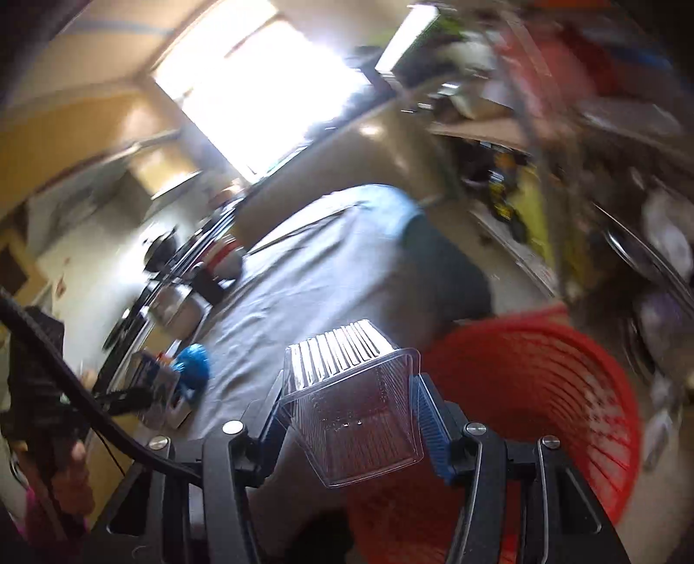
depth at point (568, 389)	18 cm.
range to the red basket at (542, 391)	21 cm.
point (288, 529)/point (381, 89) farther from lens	Point (381, 89).
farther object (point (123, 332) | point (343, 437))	Point (123, 332).
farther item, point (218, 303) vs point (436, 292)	Point (218, 303).
